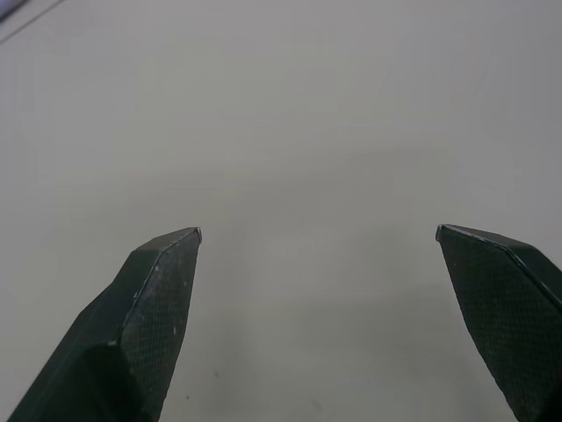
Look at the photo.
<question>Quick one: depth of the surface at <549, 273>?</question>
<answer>6.4 centimetres</answer>
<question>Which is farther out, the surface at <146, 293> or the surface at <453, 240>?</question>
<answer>the surface at <453, 240></answer>
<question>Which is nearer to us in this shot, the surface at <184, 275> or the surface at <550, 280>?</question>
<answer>the surface at <550, 280></answer>
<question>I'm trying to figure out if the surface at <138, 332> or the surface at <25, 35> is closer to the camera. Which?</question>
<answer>the surface at <138, 332></answer>
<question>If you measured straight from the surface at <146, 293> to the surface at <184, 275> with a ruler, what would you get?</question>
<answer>2.4 centimetres</answer>
